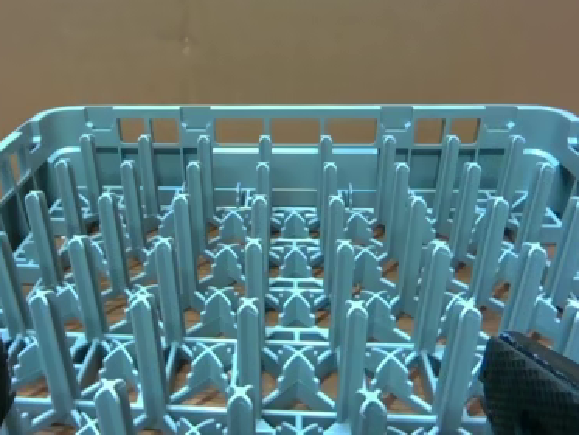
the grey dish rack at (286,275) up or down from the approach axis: down
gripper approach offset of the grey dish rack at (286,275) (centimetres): 25
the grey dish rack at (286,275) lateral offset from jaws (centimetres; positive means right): 3
